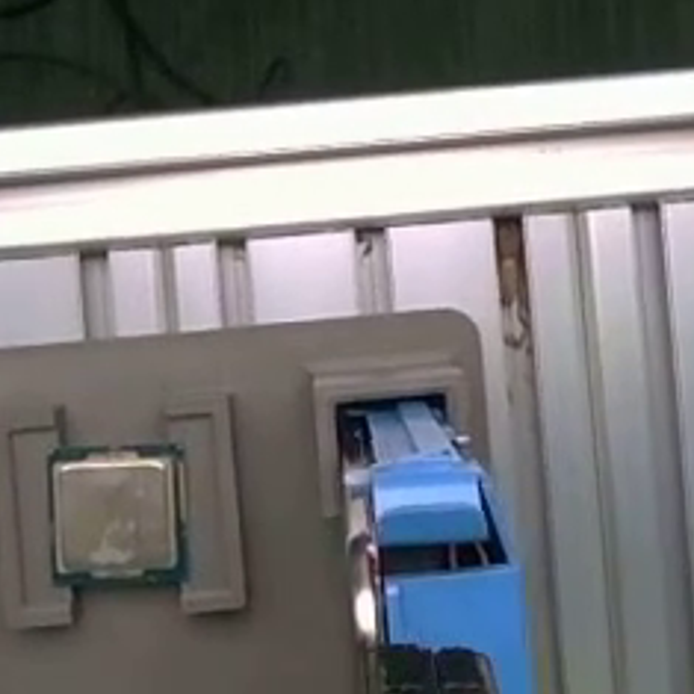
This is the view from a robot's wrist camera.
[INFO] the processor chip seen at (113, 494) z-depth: 31 centimeters
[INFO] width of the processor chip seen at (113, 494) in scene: 3 centimeters
